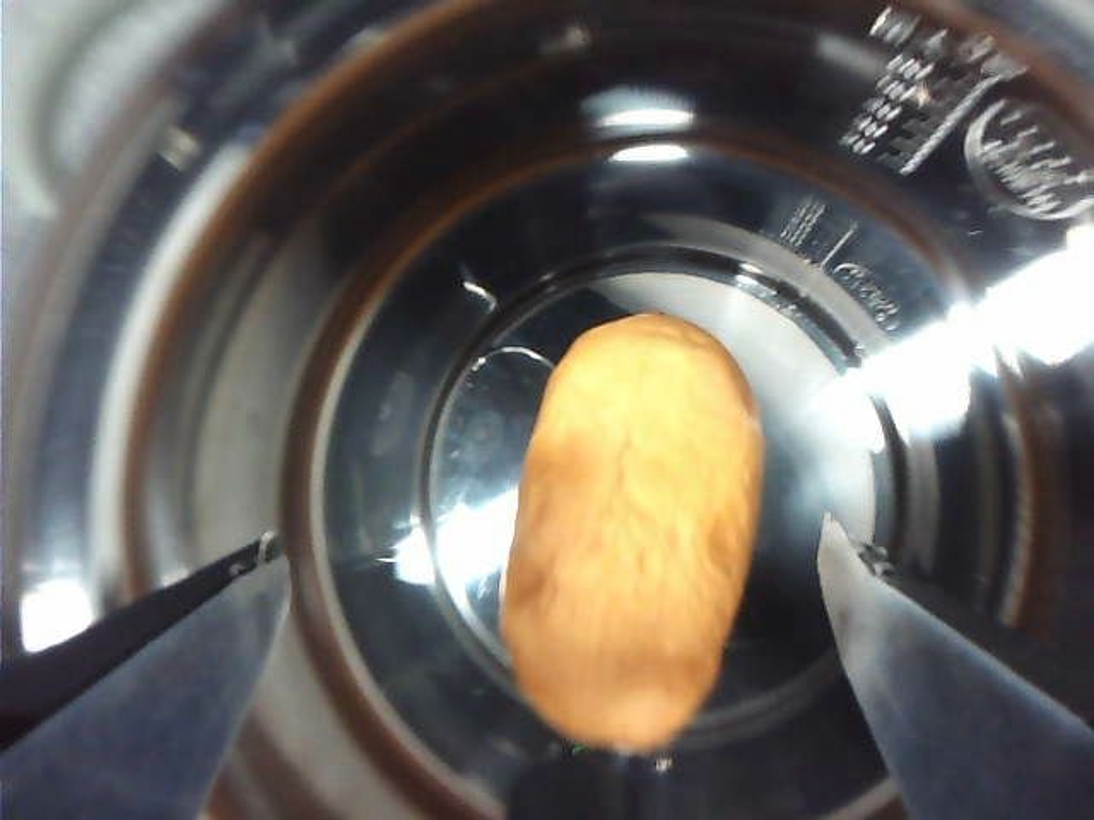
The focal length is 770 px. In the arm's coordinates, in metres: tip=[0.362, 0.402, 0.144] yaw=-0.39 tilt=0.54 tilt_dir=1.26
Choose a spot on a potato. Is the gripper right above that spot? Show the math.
Potato: at (636, 530)
Going straight down, the gripper lands at: (563, 554)
Gap right in the image ≈ 0.014 m
Gap up in the image ≈ 0.005 m
Image right, in the arm's axes = (cos(yaw), sin(yaw)) = (cos(-0.39), sin(-0.39)) = (0.925, -0.380)
Image up, in the arm's axes = (-sin(yaw), cos(yaw)) = (0.380, 0.925)
Move = gap right · image right + gap up · image up = 0.014 · (0.925, -0.380) + 0.005 · (0.380, 0.925) = (0.015, -0.001) m
Goal = tip + move = (0.362, 0.402) + (0.015, -0.001) = (0.377, 0.401) m
Distance to move = √(0.015² + (-0.001)²) = 0.015 m
Lined up (within 0.02 m)? 0.015 < 0.02, so yes
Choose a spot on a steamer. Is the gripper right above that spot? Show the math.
Steamer: at (224, 255)
Going straight down, the gripper lands at: (563, 554)
Gap right in the image ≈ -0.063 m
Gap up in the image ≈ 0.053 m
Image right, in the arm's axes = (cos(yaw), sin(yaw)) = (cos(-0.39), sin(-0.39)) = (0.925, -0.380)
Image up, in the arm's axes = (-sin(yaw), cos(yaw)) = (0.380, 0.925)
Move = gap right · image right + gap up · image up = -0.063 · (0.925, -0.380) + 0.053 · (0.380, 0.925) = (-0.038, 0.073) m
Goal = tip + move = (0.362, 0.402) + (-0.038, 0.073) = (0.324, 0.475) m
Distance to move = √((-0.038)² + 0.073²) = 0.082 m
Lined up (within 0.02 m)? 0.082 ≥ 0.02, so no
